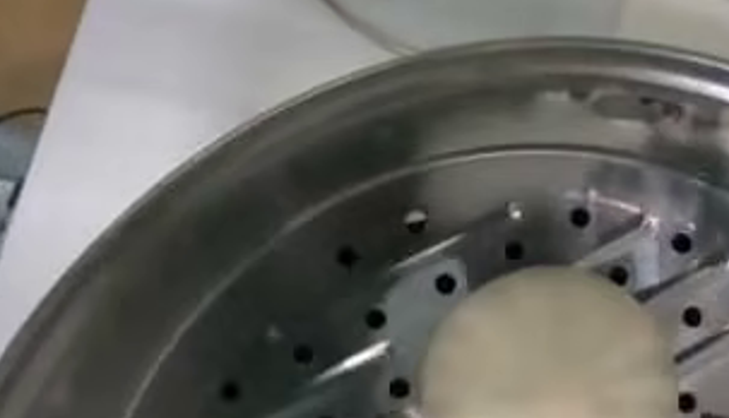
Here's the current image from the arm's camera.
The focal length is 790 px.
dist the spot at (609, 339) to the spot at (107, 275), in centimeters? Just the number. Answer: 13.0
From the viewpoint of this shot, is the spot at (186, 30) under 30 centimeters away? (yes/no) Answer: no
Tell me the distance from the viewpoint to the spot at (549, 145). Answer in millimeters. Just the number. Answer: 237
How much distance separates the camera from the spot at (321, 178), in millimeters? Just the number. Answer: 247
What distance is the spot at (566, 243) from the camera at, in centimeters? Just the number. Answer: 24.4
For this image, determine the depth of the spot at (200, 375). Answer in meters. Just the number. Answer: 0.266
